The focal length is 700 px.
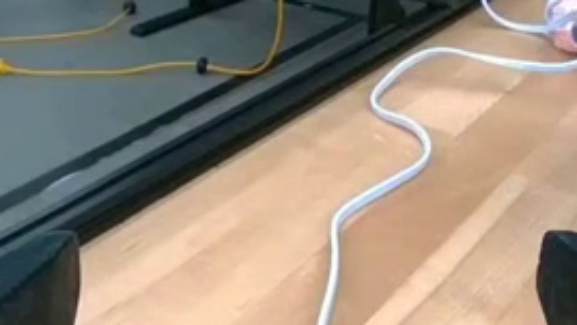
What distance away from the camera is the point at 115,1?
3.21 m

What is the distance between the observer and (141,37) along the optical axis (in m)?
2.81

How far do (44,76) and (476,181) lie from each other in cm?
228.5

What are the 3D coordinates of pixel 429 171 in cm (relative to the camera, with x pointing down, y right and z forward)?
(0.5, 8.8, 44.5)

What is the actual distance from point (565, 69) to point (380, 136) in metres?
0.19

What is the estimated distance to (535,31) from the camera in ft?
2.09

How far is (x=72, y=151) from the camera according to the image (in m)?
2.01

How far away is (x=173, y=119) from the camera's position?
2190 millimetres

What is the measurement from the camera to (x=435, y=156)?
46.1 centimetres

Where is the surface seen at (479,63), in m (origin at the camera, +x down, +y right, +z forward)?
(-0.083, 0.158, 0.591)

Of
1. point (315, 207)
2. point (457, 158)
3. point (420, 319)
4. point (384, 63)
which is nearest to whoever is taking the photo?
point (420, 319)

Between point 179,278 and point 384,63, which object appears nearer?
point 179,278

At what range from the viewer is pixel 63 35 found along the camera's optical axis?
9.223ft

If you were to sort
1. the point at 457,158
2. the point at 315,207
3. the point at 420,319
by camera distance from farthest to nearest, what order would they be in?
the point at 457,158, the point at 315,207, the point at 420,319

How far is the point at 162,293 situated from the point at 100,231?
65mm

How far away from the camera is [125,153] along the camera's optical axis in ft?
6.59

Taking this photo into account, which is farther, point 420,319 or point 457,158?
point 457,158

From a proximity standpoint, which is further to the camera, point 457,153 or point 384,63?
point 384,63

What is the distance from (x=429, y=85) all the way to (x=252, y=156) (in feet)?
0.57

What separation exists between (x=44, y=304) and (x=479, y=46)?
0.58 meters

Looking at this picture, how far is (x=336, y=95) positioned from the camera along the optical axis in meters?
0.53

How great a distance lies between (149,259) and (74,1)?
308.9 centimetres

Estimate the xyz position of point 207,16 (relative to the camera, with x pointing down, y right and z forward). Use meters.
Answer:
(-0.653, -0.364, 3.081)
